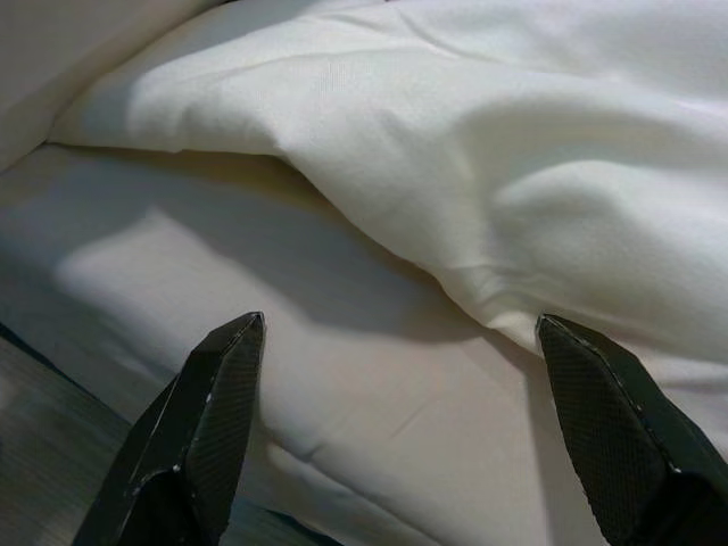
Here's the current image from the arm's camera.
Q1. Estimate how far the mattress sheet near (342, 388) lies from the spot at (91, 223) in the physical scene.
A1. 4.1 inches.

Q2. Okay, the spot at (140, 510) versus the mattress sheet near (342, 388): which one's closer to the camera?
A2. The spot at (140, 510).

Q3. Which one is closer to the lens, the spot at (489, 394) or the spot at (229, 292), in this image?
A3. The spot at (489, 394).

